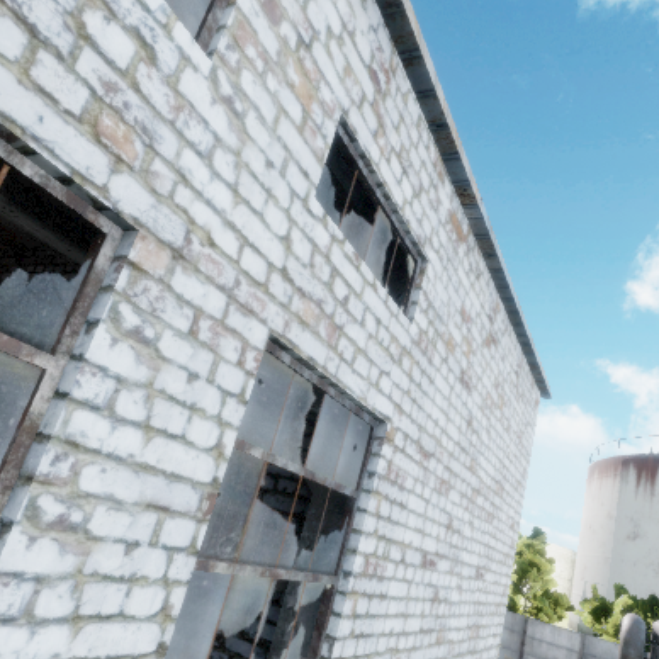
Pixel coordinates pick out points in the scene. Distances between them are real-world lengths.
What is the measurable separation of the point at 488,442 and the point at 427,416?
3.96 meters

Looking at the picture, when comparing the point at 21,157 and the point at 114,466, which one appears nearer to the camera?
the point at 21,157

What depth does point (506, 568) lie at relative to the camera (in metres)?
14.2

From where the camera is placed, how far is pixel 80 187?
11.2 ft

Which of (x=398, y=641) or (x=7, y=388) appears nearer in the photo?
(x=398, y=641)

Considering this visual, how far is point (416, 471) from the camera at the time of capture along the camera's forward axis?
8227 mm

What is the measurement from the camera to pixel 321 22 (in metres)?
5.49

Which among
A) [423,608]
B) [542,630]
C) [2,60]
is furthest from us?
[542,630]

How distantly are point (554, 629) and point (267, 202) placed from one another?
31316 mm

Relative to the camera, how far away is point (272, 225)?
496cm

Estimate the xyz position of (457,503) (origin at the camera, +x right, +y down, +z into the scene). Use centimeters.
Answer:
(248, 336, 1010)

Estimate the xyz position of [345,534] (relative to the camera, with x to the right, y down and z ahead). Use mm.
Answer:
(217, 2625, 6740)

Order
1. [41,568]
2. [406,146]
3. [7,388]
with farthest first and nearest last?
[7,388] > [406,146] > [41,568]

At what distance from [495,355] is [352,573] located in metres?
6.61

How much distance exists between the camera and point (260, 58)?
15.6ft

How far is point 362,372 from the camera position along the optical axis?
21.5 ft

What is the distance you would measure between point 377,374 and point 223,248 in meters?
3.12

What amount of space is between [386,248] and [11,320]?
34.2ft

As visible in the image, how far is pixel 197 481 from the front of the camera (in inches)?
169

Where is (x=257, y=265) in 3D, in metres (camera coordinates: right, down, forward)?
(-0.61, -0.53, 4.81)

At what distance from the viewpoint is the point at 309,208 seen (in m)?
5.45

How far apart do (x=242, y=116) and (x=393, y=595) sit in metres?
6.66
